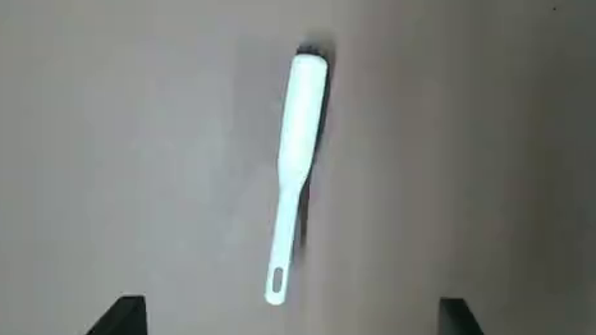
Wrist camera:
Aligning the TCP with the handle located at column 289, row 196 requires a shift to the left.
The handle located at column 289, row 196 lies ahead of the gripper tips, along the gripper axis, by 40.1 cm.
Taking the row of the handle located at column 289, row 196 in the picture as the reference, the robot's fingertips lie below it.
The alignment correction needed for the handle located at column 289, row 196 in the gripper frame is 3.5 cm to the left and 5.8 cm down.
